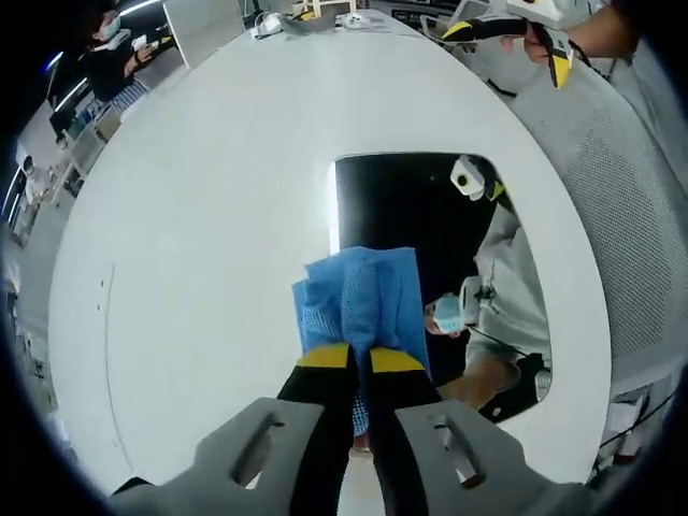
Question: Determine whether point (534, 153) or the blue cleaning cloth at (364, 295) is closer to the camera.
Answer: blue cleaning cloth at (364, 295)

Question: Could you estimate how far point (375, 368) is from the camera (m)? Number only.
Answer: 0.089

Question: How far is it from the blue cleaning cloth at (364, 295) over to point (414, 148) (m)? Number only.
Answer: 0.159

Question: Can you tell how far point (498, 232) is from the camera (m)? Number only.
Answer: 0.159

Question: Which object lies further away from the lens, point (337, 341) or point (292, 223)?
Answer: point (292, 223)

